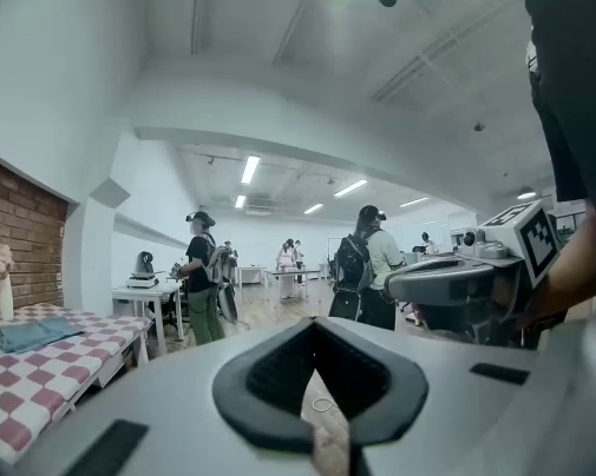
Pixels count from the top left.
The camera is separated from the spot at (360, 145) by one hundred eighty-nine centimetres.
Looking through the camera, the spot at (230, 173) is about three hundred eighty-five centimetres away.
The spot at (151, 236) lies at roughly two hundred forty-four centimetres from the camera.
